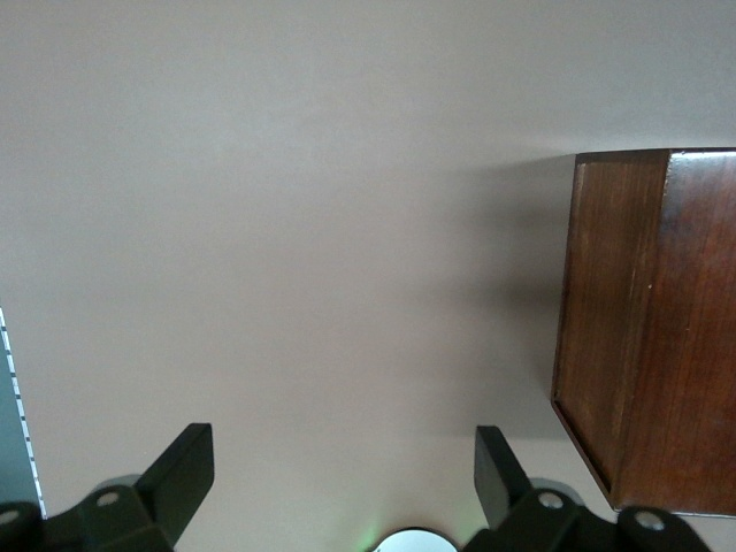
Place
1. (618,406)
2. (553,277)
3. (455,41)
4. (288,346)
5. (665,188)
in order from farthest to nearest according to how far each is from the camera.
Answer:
(288,346) → (553,277) → (455,41) → (618,406) → (665,188)

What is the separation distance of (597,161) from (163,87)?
21.43 inches

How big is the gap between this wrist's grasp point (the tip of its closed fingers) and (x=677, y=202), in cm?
34.9

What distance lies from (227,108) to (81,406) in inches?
20.82

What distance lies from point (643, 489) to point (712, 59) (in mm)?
488

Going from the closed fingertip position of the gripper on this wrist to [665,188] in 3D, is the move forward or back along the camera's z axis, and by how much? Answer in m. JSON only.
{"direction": "forward", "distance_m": 0.196}

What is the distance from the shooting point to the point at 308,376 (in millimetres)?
665

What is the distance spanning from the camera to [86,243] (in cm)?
64.2

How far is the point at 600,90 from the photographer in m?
0.54

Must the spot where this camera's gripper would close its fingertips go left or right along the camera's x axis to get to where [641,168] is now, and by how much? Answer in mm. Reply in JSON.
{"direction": "right", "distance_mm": 253}

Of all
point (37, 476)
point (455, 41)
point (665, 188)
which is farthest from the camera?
point (37, 476)

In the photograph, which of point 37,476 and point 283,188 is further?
point 37,476

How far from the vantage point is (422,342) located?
2.084 ft

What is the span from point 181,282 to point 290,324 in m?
0.17

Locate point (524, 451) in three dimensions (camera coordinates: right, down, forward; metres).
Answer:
(0.230, 0.255, 0.665)

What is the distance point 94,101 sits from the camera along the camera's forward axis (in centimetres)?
59.0

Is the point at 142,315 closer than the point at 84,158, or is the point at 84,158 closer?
the point at 84,158

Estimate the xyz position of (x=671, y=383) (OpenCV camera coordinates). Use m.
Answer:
(0.270, 0.093, 0.399)

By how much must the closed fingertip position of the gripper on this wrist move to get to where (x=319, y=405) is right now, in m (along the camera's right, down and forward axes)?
(-0.069, 0.126, 0.511)

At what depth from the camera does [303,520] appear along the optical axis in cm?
73.2

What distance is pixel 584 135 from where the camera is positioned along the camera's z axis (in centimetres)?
54.9

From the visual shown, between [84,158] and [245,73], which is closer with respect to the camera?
[245,73]

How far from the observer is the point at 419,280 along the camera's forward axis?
2.012ft

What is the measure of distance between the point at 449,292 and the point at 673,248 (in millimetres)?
288

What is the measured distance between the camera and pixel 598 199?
1.622 feet

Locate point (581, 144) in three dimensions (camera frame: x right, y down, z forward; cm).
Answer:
(26.1, -17.0, 55.2)

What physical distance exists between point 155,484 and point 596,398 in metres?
0.49
